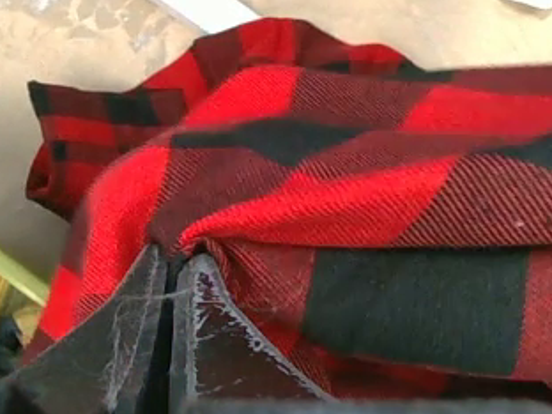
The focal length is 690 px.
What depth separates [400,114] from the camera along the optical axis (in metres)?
0.167

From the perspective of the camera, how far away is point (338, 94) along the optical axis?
16.9cm

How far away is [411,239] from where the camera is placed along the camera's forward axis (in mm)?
125

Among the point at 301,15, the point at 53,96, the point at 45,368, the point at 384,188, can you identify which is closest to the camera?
the point at 45,368

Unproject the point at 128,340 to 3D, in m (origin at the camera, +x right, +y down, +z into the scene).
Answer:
(-0.020, 0.018, 0.092)

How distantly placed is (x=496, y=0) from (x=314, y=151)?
406 mm

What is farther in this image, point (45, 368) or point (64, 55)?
point (64, 55)

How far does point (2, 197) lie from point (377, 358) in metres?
0.364

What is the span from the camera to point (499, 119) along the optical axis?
6.41 inches

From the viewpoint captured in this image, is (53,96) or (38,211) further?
(38,211)

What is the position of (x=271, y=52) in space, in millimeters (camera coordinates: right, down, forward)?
(-3, -98, 429)

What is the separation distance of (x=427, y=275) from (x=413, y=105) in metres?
0.057

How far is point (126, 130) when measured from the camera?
410mm

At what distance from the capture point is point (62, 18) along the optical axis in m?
0.445

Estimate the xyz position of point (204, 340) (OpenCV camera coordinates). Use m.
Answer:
(-0.010, 0.018, 0.093)

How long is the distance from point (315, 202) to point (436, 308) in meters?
0.028

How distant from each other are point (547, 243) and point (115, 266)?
0.269ft

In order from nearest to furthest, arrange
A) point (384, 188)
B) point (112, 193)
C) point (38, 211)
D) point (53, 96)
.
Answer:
point (384, 188), point (112, 193), point (53, 96), point (38, 211)

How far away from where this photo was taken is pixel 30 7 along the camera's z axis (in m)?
0.442

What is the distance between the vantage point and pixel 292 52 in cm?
42.8

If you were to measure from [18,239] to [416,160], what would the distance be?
0.364 meters

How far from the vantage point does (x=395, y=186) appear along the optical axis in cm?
12.3

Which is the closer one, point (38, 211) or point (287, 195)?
point (287, 195)
